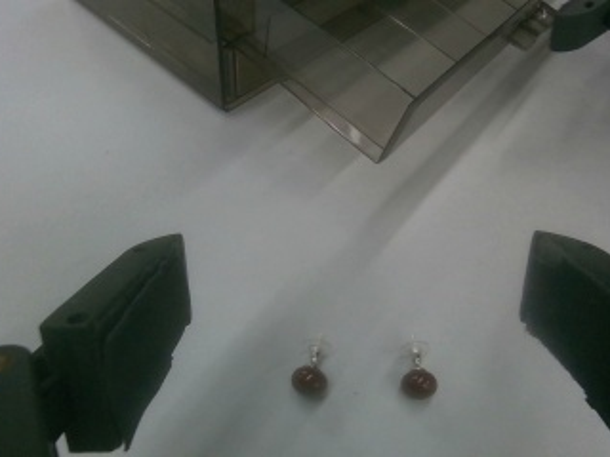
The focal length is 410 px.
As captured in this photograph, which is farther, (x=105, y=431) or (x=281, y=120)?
(x=281, y=120)

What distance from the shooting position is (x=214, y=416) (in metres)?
0.125

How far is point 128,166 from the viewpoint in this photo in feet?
0.565

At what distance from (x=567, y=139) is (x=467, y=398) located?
156 mm

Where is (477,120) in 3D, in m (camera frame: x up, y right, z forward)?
(0.057, 0.091, 0.214)

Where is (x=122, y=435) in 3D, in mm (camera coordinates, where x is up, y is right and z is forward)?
(-33, -29, 66)

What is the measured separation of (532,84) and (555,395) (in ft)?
0.587

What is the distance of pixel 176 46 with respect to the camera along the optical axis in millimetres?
186

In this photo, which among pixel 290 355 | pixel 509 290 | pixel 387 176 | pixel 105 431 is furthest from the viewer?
pixel 387 176

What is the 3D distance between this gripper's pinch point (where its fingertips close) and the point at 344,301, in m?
0.043

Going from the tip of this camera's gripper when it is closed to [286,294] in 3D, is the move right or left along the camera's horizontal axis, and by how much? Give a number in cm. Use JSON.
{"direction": "left", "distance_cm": 1.9}

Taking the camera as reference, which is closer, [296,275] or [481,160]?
[296,275]

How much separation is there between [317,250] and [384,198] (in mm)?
40

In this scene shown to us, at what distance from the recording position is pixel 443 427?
0.130m

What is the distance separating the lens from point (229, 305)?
0.145 m

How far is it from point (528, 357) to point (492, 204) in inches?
2.69

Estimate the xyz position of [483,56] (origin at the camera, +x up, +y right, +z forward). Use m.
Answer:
(0.080, 0.082, 0.187)

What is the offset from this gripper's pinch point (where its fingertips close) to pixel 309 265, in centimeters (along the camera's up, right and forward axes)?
(-0.8, -1.1, 4.4)

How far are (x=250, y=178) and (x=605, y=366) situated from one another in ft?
0.452

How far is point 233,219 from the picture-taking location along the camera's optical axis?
16.4 cm

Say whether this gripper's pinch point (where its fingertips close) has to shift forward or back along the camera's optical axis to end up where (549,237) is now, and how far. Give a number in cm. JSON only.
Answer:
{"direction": "back", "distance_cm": 2.7}

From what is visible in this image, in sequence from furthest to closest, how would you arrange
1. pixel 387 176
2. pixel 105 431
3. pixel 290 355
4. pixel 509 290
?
pixel 387 176, pixel 509 290, pixel 290 355, pixel 105 431

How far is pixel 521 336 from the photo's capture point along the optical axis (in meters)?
0.151

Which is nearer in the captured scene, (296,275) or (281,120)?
(296,275)

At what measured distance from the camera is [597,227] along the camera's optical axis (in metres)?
0.184

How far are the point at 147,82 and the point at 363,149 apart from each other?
0.378 ft

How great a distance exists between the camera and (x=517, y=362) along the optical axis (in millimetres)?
145
